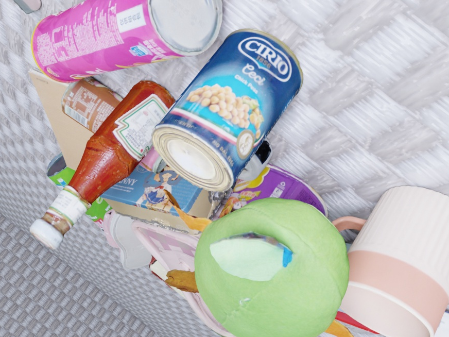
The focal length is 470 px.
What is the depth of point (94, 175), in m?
0.470
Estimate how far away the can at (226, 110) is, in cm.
37.4
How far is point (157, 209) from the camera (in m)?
0.605
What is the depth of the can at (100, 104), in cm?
58.5
